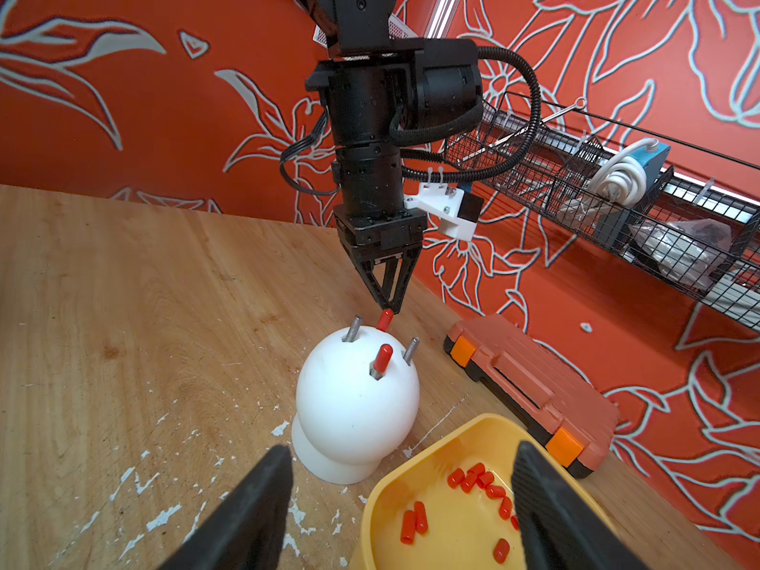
<question>Distance, please: fingertips to the yellow tray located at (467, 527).</question>
<answer>~29.0 centimetres</answer>
